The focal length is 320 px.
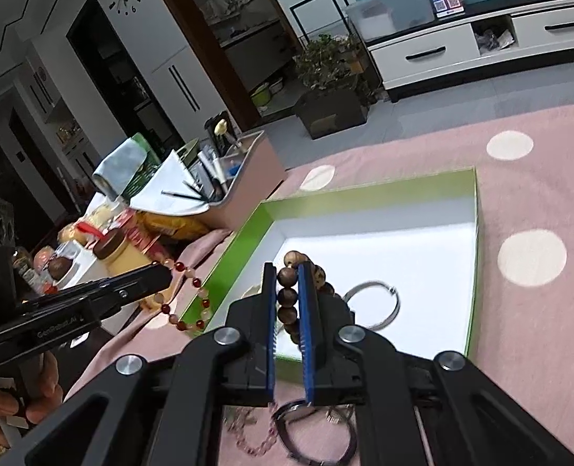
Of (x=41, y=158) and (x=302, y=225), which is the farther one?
(x=41, y=158)

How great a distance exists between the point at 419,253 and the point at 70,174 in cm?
478.2

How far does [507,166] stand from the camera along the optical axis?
341 mm

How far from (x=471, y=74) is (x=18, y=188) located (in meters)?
5.615

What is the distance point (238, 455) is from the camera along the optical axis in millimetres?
249

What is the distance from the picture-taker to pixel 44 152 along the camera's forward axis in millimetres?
3823

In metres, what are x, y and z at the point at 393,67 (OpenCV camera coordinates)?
(0.600, -0.906, 1.560)

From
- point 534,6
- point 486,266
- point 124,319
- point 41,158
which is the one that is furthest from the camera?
point 41,158

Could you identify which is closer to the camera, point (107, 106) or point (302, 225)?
point (302, 225)

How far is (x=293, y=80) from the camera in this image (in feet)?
11.669

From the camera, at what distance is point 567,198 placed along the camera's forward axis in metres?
0.254

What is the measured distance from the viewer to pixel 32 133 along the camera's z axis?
3597mm

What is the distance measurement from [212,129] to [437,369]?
592mm

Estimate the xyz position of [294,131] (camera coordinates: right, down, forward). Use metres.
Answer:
(0.055, -0.705, 2.181)

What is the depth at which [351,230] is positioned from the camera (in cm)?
40.1

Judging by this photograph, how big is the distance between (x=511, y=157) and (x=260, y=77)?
3.310 meters

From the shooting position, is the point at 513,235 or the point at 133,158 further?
the point at 133,158

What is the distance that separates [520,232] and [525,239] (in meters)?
0.012

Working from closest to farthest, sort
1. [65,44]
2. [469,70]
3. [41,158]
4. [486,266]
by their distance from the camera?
[486,266], [469,70], [65,44], [41,158]

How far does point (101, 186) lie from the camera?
0.613 metres

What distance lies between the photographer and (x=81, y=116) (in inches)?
120.97

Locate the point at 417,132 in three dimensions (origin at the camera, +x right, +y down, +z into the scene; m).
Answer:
(0.614, -0.457, 1.378)

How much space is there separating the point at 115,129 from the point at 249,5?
235.3 centimetres
